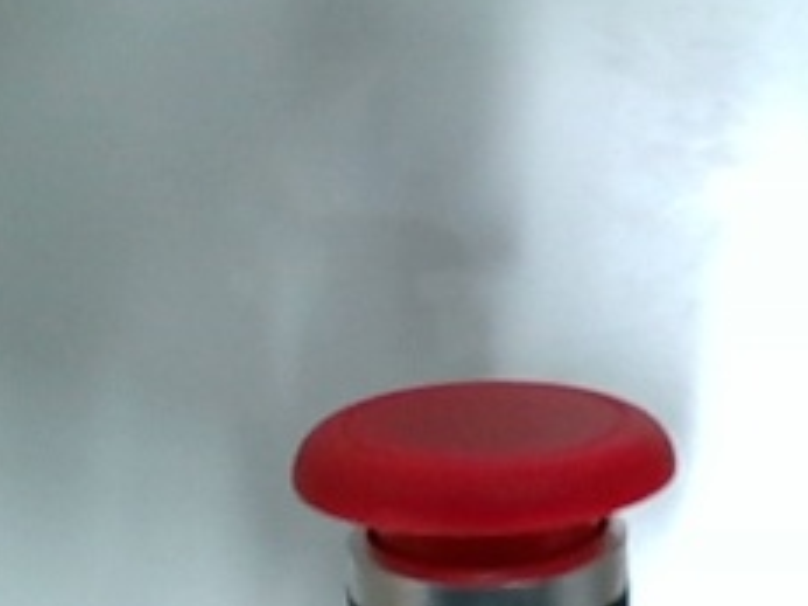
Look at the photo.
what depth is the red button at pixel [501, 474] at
Roughly 13 cm.
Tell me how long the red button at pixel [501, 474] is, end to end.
I'd put the red button at pixel [501, 474] at 4 cm.
